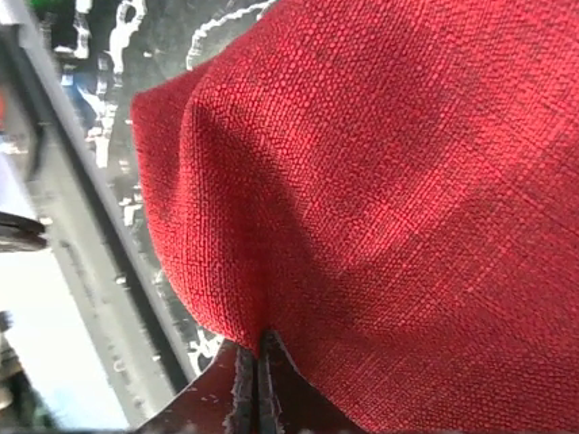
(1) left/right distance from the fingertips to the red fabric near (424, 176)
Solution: 3.5 centimeters right
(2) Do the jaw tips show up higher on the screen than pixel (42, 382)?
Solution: yes
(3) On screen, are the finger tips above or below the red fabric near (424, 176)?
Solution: below
